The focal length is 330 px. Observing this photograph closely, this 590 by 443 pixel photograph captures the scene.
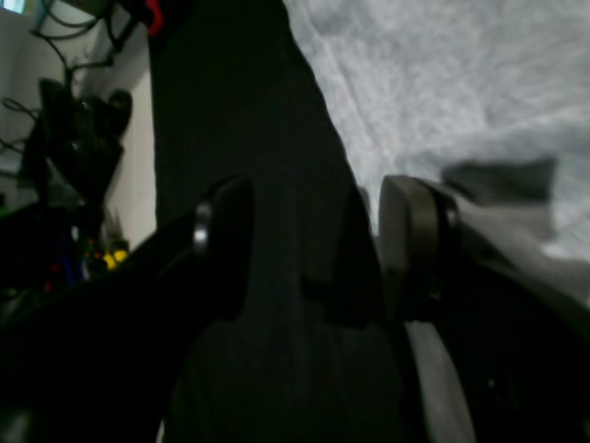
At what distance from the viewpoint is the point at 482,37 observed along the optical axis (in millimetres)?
150

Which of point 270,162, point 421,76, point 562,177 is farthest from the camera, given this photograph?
point 270,162

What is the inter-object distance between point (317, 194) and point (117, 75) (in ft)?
1.750

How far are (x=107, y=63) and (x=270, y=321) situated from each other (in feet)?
2.048

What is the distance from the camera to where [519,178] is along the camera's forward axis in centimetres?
13.2

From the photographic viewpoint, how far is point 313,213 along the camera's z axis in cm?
23.1

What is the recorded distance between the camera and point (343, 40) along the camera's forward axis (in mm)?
217

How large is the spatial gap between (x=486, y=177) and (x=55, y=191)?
0.594 metres

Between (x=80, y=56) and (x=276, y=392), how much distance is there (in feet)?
2.700

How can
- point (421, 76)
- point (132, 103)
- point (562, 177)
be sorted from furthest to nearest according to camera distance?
point (132, 103)
point (421, 76)
point (562, 177)

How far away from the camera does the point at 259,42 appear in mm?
295

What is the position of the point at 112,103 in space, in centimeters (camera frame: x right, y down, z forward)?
(-28.7, -18.6, 55.7)

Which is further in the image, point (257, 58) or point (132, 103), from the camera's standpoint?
point (132, 103)

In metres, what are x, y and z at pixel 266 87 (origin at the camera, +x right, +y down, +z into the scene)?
(-0.023, -0.112, 0.282)

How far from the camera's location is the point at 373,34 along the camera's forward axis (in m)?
0.199

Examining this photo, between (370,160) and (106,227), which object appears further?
(106,227)

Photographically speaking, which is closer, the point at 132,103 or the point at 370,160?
the point at 370,160

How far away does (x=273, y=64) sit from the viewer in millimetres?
277

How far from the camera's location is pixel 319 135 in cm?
23.5

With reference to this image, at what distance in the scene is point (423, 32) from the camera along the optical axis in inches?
6.84

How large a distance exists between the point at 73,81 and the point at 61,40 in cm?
22.9

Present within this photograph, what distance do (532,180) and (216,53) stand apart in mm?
325

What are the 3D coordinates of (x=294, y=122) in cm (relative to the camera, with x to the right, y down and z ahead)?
(0.1, -7.4, 25.4)
